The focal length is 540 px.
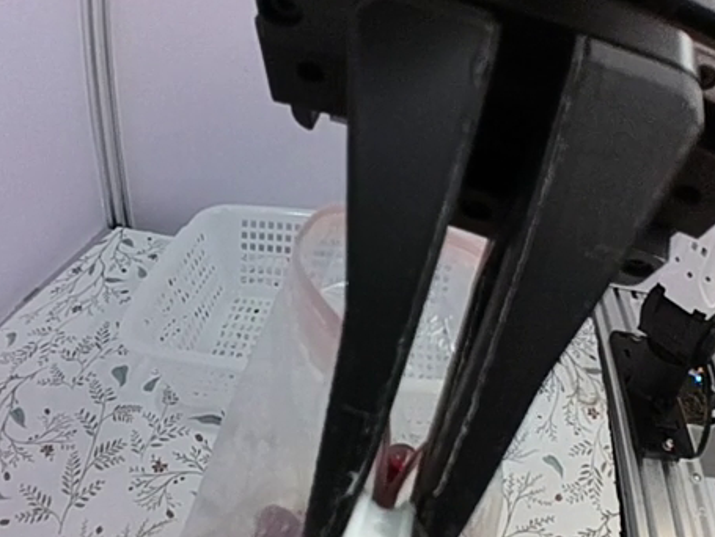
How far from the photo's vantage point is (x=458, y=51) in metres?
0.06

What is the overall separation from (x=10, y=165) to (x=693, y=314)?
2.537 ft

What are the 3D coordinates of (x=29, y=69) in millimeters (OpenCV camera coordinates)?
(-413, -254, 559)

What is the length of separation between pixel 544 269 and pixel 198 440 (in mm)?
453

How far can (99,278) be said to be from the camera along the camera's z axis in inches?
25.76

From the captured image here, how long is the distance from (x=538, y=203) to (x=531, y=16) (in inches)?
1.05

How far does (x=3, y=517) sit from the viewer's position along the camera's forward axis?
35.1cm

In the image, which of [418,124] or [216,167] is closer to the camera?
[418,124]

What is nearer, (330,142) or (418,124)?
(418,124)

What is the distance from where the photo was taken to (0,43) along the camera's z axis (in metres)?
0.50

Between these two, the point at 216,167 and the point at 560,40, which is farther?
the point at 216,167

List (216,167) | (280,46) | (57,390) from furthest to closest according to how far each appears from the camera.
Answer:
(216,167), (57,390), (280,46)

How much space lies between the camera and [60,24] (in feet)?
1.94

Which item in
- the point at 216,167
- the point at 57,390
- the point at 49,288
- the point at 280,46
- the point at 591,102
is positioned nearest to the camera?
the point at 591,102

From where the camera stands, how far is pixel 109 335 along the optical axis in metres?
0.56

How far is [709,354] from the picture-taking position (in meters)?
0.44

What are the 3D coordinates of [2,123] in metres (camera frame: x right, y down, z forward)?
(-0.427, -0.179, 0.535)

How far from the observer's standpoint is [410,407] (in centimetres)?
40.1

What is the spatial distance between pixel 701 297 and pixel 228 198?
626 mm

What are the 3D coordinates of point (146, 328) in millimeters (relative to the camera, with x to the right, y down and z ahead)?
(-186, 52, 447)

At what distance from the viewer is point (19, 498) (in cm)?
37.0

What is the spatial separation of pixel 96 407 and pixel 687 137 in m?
0.53

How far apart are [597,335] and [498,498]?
30.7cm
